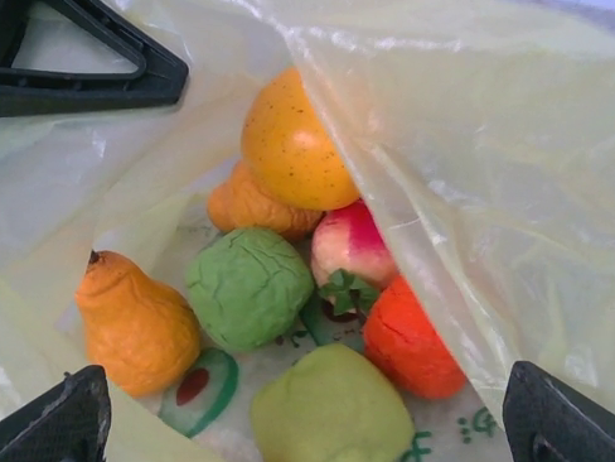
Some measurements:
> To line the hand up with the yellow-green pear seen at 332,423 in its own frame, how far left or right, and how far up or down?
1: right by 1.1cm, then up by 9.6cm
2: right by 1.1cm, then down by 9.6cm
2
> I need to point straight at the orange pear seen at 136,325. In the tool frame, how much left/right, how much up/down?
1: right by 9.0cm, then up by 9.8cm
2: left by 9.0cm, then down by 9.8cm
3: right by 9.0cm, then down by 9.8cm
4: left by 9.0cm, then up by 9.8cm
2
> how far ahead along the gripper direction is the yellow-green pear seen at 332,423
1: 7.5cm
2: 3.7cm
1
